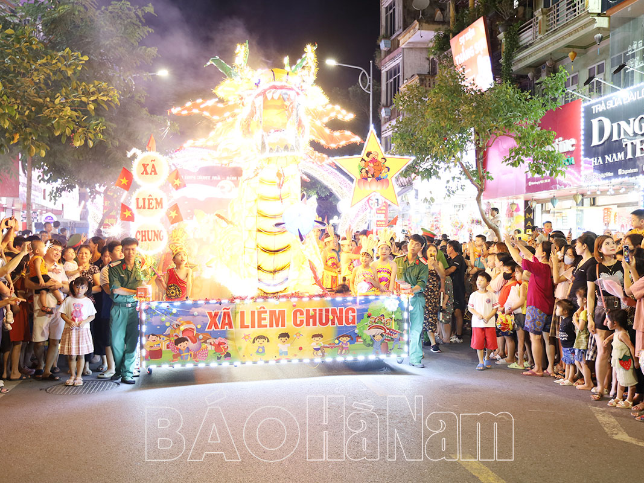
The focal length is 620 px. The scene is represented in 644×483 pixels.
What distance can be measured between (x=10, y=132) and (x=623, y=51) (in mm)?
13771

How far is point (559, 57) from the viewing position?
18.9 meters

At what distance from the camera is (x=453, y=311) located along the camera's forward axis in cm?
1155

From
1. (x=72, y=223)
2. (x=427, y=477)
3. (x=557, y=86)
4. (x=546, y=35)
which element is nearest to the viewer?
(x=427, y=477)

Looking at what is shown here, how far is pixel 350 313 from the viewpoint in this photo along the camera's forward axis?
822 centimetres

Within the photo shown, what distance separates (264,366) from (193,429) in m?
2.95

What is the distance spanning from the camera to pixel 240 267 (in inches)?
363

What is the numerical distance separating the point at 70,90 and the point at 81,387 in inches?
183

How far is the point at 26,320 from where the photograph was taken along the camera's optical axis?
8.24 metres

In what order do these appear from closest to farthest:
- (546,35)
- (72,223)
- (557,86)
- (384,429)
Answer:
(384,429)
(557,86)
(546,35)
(72,223)

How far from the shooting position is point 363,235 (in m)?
14.1

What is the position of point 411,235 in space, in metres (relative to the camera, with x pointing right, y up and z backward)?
(1.37, 0.09, -9.53)

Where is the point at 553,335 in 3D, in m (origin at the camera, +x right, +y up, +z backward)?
(3.05, -1.24, -8.14)

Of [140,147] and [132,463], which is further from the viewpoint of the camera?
[140,147]

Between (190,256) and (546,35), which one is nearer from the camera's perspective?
(190,256)

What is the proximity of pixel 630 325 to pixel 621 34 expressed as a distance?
1104cm

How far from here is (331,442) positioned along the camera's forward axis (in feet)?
17.6

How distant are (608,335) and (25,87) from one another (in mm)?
8323

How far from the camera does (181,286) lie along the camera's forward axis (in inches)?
336

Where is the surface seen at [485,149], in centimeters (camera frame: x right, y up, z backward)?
(395, 222, -1495)

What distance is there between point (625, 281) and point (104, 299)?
6605 mm

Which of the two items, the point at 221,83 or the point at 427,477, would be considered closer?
the point at 427,477

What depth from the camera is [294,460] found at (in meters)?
4.95
